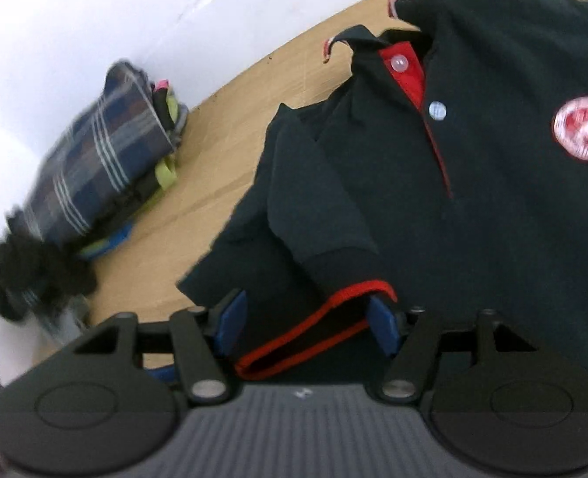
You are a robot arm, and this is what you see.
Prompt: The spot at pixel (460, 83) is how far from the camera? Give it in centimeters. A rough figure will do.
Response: Maybe 19 cm.

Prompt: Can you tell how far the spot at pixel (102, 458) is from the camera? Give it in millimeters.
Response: It's 41 mm away.

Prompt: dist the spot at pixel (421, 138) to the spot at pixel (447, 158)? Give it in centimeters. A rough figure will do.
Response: Just about 3 cm.

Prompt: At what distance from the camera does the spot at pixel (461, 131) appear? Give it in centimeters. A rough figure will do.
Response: I'd say 19 cm.

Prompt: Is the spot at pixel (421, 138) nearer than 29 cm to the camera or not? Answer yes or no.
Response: Yes.

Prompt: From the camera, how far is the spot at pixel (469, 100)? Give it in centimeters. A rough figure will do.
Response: That's 19 cm.

